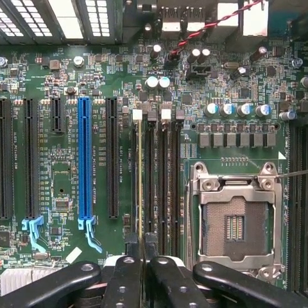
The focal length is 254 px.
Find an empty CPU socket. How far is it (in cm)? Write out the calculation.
Pixel: (235, 221)
Edge pixels: (199, 217), (280, 217)
Span in pixels = 280 - 199 = 81 px
Actual span ≈ 6.5 cm
Distance from the camera = focal length × actual span / span in pixels = 254 × 6.5 / 81 = 20.4 cm
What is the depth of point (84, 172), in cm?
18.9
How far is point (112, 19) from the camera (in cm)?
15.8
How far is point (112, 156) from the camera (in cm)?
19.0
